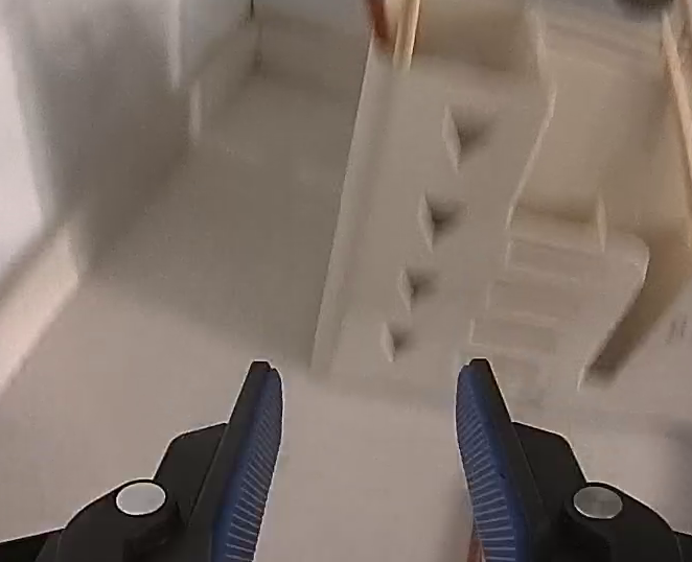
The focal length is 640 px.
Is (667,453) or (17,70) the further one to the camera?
(667,453)

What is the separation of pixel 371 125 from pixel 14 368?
8.08 inches

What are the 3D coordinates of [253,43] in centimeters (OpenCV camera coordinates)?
(-6.8, -17.1, 44.0)

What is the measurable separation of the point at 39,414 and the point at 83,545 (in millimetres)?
223

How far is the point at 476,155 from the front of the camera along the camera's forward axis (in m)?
0.191

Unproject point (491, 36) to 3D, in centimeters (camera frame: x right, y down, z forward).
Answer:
(5.4, -9.1, 22.3)

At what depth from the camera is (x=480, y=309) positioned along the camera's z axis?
0.797 ft

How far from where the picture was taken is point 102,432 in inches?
10.39

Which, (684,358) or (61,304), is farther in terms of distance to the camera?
(61,304)

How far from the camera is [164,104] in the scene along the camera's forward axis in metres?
0.360

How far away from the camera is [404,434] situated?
0.286m

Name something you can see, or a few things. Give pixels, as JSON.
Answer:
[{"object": "cream utensil holder", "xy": [546, 206]}]

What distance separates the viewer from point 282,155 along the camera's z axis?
397 mm

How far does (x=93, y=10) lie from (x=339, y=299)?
174mm

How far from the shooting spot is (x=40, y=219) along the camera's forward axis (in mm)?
281

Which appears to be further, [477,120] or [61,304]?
[61,304]

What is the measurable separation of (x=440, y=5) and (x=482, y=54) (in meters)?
0.025

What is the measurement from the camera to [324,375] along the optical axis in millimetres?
294
